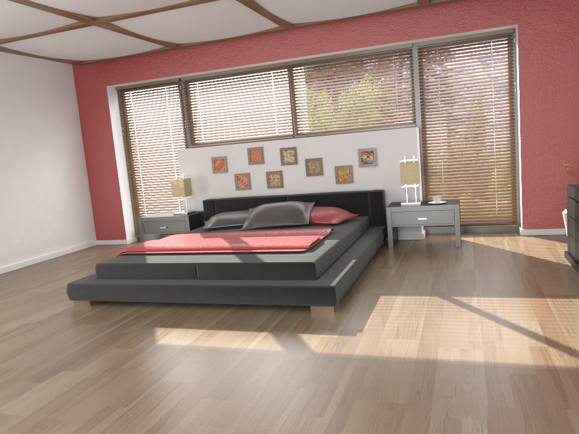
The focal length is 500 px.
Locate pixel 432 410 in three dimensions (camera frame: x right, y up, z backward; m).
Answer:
(0.57, -0.78, -2.01)

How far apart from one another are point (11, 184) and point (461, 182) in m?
5.04

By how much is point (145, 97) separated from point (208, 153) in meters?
1.29

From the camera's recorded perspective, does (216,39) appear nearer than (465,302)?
No

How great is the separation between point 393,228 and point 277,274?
204 cm

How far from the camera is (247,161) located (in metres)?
5.95

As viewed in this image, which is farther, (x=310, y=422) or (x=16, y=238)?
(x=16, y=238)

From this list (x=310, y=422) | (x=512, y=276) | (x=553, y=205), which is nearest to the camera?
(x=310, y=422)

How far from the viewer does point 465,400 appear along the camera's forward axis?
206 cm

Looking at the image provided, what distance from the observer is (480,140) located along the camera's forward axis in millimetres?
5397

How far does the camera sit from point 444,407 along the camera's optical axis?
6.65 feet

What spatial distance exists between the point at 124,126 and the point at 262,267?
162 inches

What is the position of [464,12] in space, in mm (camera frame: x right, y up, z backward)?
(1759, 2054, -5039)

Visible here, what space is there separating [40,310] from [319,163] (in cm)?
317

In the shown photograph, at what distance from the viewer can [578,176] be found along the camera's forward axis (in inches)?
194

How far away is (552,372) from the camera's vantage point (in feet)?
7.35

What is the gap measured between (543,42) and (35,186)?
5.78 metres

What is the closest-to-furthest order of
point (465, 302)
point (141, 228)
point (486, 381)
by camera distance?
point (486, 381) → point (465, 302) → point (141, 228)

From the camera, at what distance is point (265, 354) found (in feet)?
8.91

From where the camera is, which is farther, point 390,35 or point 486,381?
point 390,35

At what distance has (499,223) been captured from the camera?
17.7 ft

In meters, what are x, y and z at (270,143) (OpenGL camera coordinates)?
(-0.22, 0.85, -5.82)

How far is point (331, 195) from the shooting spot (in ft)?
18.0
